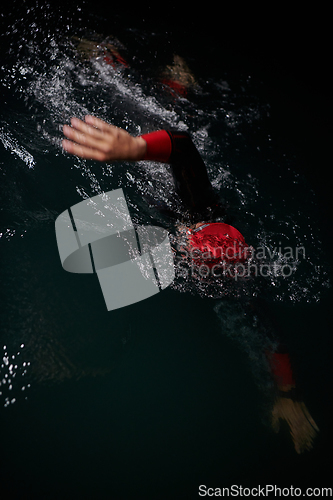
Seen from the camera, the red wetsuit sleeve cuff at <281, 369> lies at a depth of 92.0 cm.
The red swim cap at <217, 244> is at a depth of 89.9 cm.
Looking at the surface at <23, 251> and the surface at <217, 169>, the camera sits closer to the surface at <23, 251>.
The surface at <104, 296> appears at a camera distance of 87.4 cm.
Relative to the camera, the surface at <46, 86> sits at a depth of 121.3 cm.
